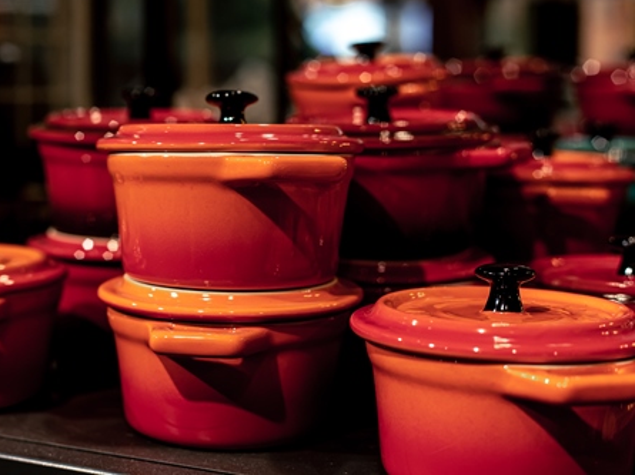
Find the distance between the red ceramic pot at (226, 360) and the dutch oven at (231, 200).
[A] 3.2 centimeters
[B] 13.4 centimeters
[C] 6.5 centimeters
[C]
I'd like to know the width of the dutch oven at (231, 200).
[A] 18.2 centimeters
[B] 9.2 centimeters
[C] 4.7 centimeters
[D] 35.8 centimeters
[B]
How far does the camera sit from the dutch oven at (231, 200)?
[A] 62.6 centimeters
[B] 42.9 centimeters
[A]
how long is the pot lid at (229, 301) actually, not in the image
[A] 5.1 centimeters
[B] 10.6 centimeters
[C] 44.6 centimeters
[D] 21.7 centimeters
[B]
